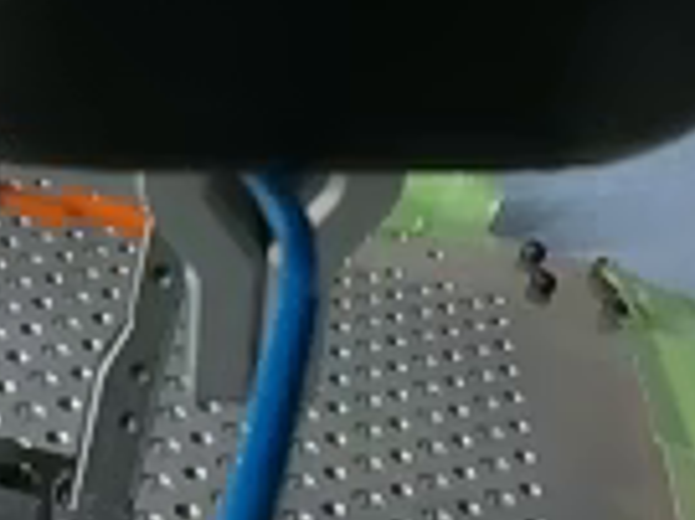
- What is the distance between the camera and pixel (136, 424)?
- 18.8 centimeters.
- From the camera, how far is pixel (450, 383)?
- 53.8 centimeters.
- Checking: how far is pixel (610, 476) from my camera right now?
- 50.4 centimeters.
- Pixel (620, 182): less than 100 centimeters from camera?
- Yes.
